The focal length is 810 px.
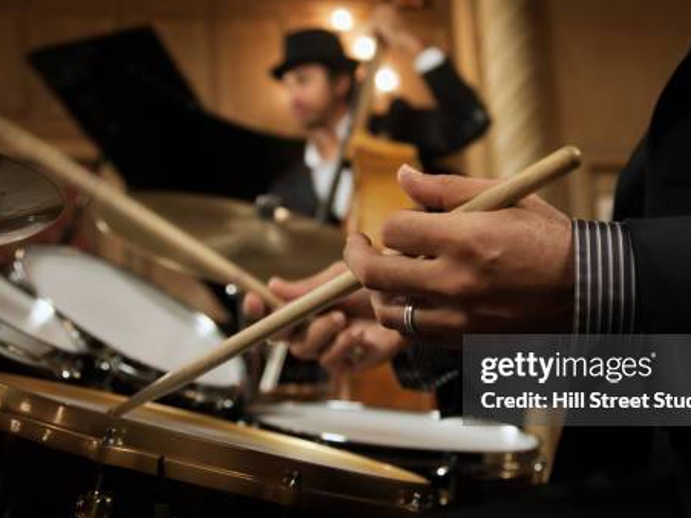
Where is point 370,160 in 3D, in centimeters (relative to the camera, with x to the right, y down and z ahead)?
(8, -30, 252)

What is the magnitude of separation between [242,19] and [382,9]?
141cm

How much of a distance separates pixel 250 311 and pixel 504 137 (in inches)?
93.8

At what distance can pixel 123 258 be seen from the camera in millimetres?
3875

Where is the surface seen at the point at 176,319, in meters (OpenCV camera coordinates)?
(-0.29, 0.10, 1.42)

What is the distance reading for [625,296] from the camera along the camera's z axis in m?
0.48

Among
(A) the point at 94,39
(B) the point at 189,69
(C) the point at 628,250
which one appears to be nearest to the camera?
(C) the point at 628,250

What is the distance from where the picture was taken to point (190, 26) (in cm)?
417

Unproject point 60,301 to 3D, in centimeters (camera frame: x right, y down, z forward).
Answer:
(-44, 7, 128)

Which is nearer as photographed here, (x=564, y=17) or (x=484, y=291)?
(x=484, y=291)

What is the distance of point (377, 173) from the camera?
2.49 m

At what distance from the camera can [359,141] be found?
2.60 meters

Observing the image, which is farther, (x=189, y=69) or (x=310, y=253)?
(x=189, y=69)

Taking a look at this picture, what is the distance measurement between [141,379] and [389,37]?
2174mm

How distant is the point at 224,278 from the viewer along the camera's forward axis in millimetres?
1234

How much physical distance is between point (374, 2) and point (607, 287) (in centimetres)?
403

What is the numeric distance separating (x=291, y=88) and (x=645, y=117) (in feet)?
5.07

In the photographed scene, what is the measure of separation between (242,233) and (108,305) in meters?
0.60

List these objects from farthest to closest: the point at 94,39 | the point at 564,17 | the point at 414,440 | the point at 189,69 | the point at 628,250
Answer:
the point at 189,69 → the point at 564,17 → the point at 94,39 → the point at 414,440 → the point at 628,250

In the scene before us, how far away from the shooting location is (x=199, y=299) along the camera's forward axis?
3.98 m

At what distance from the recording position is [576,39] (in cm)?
341

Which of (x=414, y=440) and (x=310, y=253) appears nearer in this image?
(x=414, y=440)

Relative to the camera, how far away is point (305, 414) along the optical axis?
112 cm
